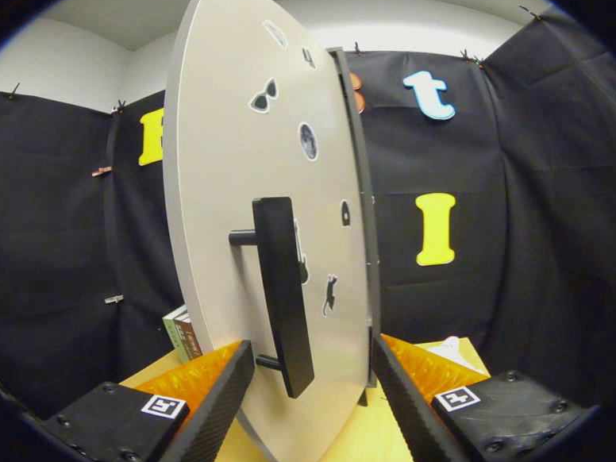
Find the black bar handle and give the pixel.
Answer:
[282, 294]

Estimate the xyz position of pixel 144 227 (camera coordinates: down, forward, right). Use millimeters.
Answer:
(-19, 948, -694)

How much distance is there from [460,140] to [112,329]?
1.73m

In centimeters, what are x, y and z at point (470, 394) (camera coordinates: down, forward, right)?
(6.6, 6.0, 5.8)

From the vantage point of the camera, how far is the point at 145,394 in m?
0.06

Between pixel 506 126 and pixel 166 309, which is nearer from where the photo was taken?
pixel 506 126

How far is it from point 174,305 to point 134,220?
1.497 ft

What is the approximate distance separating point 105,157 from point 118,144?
0.10 meters

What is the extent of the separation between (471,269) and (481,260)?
0.184 feet

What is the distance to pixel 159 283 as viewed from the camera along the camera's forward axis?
3.180ft

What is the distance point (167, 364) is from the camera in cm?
70.9

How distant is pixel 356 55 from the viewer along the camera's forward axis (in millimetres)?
830

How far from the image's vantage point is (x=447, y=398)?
6.3 cm

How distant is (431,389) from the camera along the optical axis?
0.08 metres

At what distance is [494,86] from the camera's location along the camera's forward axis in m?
0.75

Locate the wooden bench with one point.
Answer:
(349, 453)

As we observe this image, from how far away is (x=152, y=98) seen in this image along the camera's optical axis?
2.940 ft

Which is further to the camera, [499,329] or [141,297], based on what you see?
[141,297]
